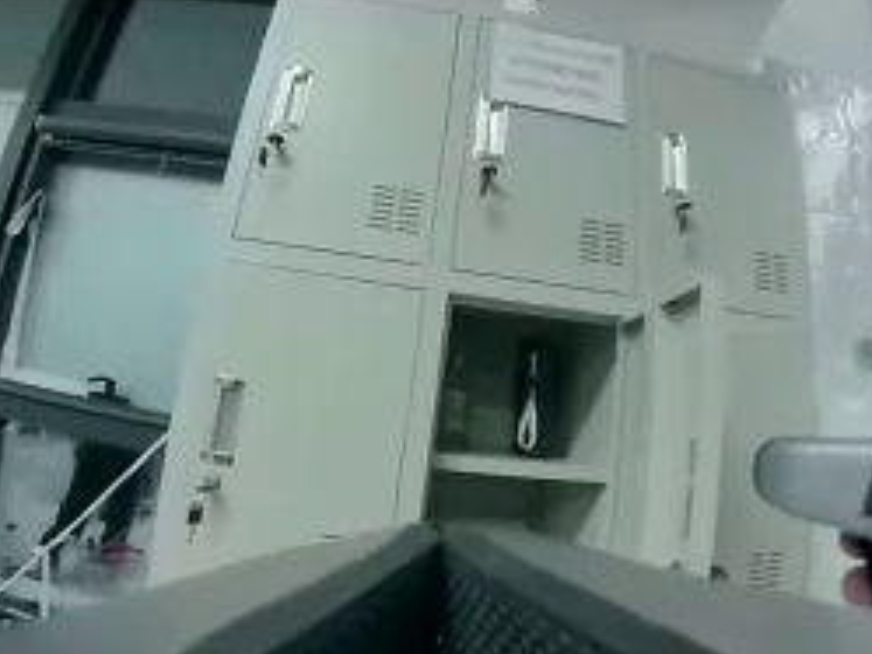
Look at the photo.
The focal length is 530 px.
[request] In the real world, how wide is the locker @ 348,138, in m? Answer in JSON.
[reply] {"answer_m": 0.259}
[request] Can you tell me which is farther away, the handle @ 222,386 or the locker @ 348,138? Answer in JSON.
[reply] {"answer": "locker"}
